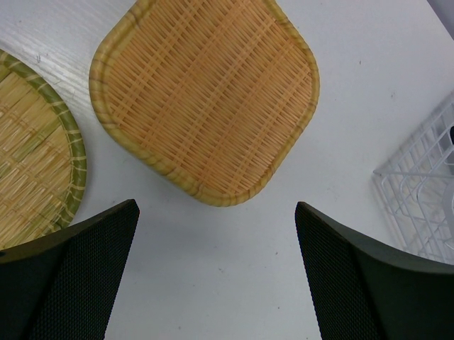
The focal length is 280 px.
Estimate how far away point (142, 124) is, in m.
0.241
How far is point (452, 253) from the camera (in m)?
0.534
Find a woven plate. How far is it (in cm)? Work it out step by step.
Location: (203, 85)
Edges: (121, 19), (294, 142)
Apparent span = √((294 − 121)² + (142 − 19)²) = 212 px
Physical span ≈ 20.4 cm
Distance = focal length × physical span ÷ apparent span = 280 × 20.4 ÷ 212 = 26.9 cm
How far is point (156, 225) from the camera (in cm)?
27.3
